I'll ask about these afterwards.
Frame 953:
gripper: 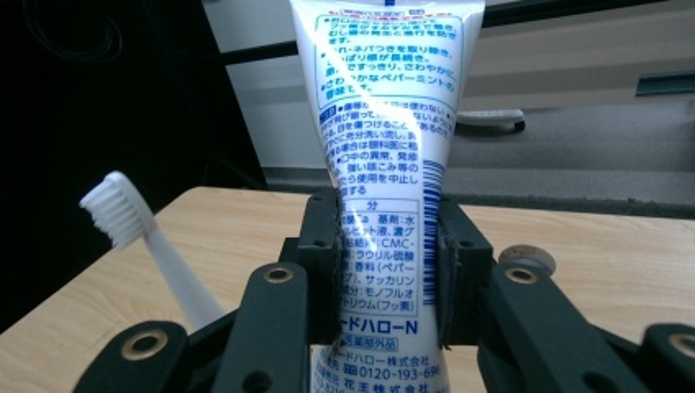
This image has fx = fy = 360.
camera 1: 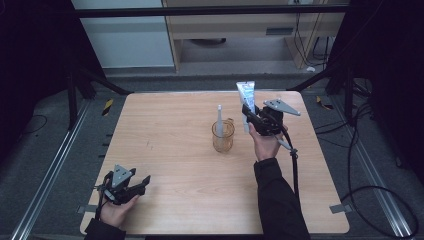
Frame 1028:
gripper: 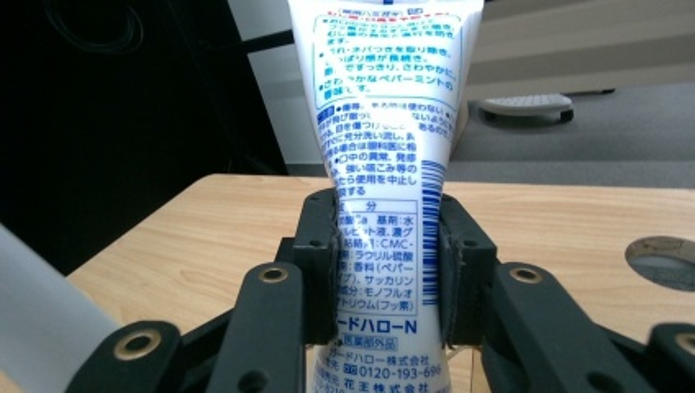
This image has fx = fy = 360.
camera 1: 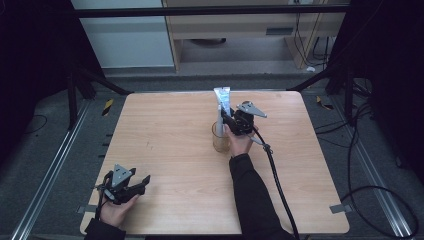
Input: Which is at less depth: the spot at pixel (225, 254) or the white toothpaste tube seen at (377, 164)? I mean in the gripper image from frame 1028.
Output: It's the white toothpaste tube seen at (377, 164).
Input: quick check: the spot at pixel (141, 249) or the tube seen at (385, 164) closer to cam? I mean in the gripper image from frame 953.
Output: Closer: the tube seen at (385, 164)
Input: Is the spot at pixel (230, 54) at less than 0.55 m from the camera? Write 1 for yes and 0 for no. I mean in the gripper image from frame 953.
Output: 0
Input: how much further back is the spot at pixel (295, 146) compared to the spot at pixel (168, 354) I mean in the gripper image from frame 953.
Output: Approximately 1.641 m.
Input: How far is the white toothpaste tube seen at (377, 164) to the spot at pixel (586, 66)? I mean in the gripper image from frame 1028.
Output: About 1.224 m, straight-line.
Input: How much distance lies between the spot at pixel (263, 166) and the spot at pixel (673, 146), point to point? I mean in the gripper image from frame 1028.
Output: My estimate is 1.516 m.
